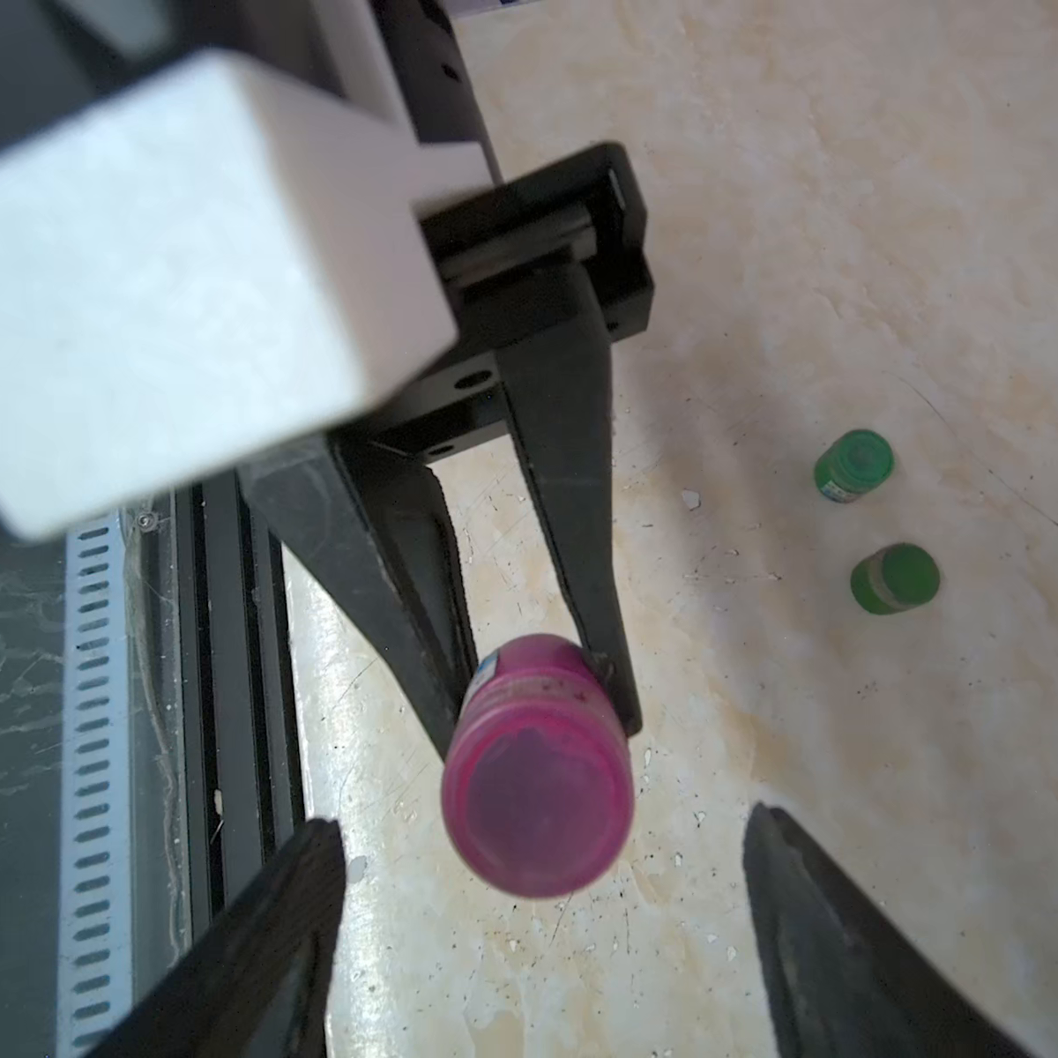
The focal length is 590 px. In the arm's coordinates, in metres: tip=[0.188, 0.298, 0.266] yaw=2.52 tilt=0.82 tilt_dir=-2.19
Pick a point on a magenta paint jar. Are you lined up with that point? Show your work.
Magenta paint jar: pixel (535, 762)
Where the gripper would land, going straight down: (544, 844)
Offset right in the picture ≈ -0.002 m
Offset up in the picture ≈ 0.012 m
Picture right, in the arm's axes = (cos(yaw), sin(yaw)) = (cos(2.52), sin(2.52)) = (-0.813, 0.582)
Picture up, in the arm's axes = (-sin(yaw), cos(yaw)) = (-0.582, -0.813)
Move = offset right × picture right + offset up × picture up = -0.002 × (-0.813, 0.582) + 0.012 × (-0.582, -0.813) = (-0.005, -0.011) m
New position = tip + move = (0.188, 0.298) + (-0.005, -0.011) = (0.183, 0.287) m
Distance to move = √((-0.005)² + (-0.011)²) = 0.012 m
Lined up (within 0.02 m)? 0.012 < 0.02, so yes
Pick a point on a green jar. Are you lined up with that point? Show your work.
Green jar: pixel (858, 460)
Where the gripper would land, going straight down: (544, 844)
Offset right in the picture ≈ 0.182 m
Offset up in the picture ≈ 0.163 m
Picture right, in the arm's axes = (cos(yaw), sin(yaw)) = (cos(2.52), sin(2.52)) = (-0.813, 0.582)
Picture up, in the arm's axes = (-sin(yaw), cos(yaw)) = (-0.582, -0.813)
Move = offset right × picture right + offset up × picture up = 0.182 × (-0.813, 0.582) + 0.163 × (-0.582, -0.813) = (-0.243, -0.027) m
New position = tip + move = (0.188, 0.298) + (-0.243, -0.027) = (-0.055, 0.271) m
Distance to move = √((-0.243)² + (-0.027)²) = 0.244 m
Lined up (within 0.02 m)? 0.244 ≥ 0.02, so no
